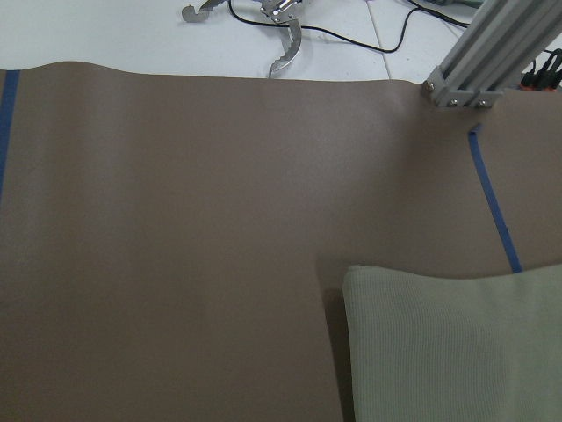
Compare the point at (254, 225) with the point at (255, 391): which one is closer to the camera?
Answer:
the point at (255, 391)
What distance is there between the point at (254, 225) and the point at (231, 34) (centimetres)?
Answer:
approx. 33.0 cm
depth of the point at (231, 34)
Report lengths in centimetres.
Answer:
approx. 53.1 cm
camera to the point at (118, 119) distance pls
Report lengths in centimetres.
Answer:
approx. 32.5 cm
Depth reading at the point at (119, 75) (centimetres)?
Answer:
approx. 34.3 cm
So how far away from us is the point at (355, 306) in this picture (centimetres)?
Answer:
approx. 29.3 cm
how far away is the point at (27, 227) from the camera in this shot
Report lengths in centimetres.
Answer:
approx. 27.7 cm
